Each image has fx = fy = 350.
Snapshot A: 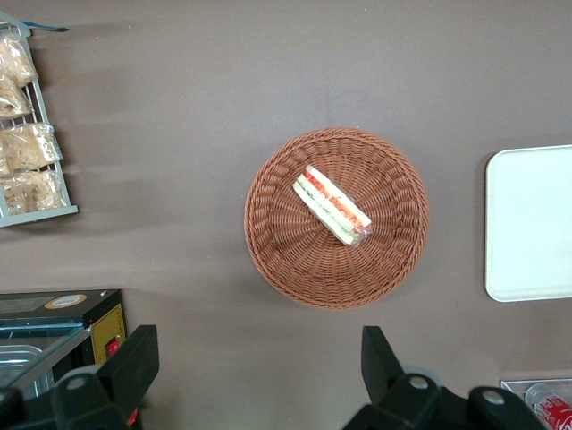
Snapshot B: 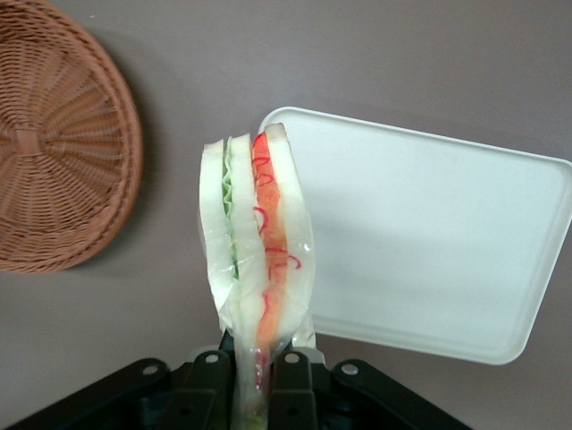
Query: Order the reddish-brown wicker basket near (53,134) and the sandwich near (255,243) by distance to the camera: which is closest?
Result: The sandwich
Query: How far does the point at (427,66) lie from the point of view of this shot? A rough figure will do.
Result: Approximately 39 cm
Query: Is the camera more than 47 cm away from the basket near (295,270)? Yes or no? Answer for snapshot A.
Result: Yes
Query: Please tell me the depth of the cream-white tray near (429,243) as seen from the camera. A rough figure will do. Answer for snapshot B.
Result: Approximately 43 cm
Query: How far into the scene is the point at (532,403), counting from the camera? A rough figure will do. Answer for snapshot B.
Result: Approximately 47 cm
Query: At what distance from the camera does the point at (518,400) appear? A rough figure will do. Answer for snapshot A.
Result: Approximately 10 cm
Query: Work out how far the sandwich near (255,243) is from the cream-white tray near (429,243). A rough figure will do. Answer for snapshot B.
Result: Approximately 33 cm
